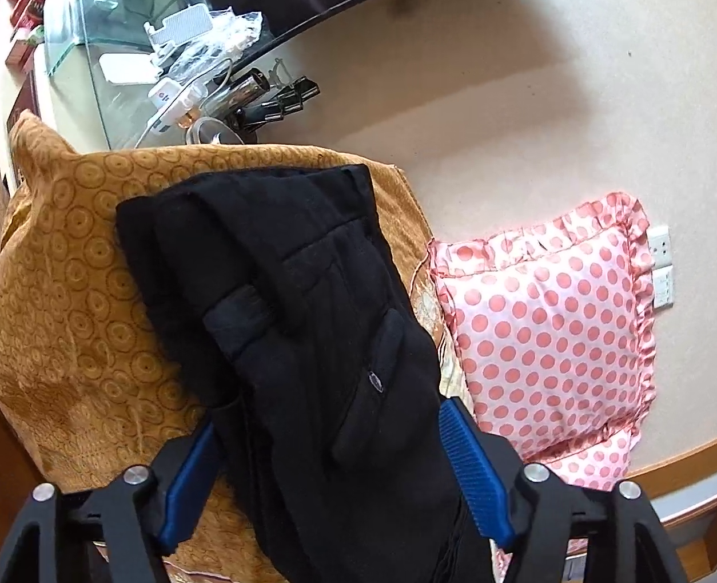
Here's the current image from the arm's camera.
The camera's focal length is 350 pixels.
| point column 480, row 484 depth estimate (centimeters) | 8 |
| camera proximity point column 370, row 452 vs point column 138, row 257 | point column 138, row 257 |
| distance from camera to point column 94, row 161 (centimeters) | 9 |
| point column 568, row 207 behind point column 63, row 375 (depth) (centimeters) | 46 |
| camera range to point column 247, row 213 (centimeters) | 11 |
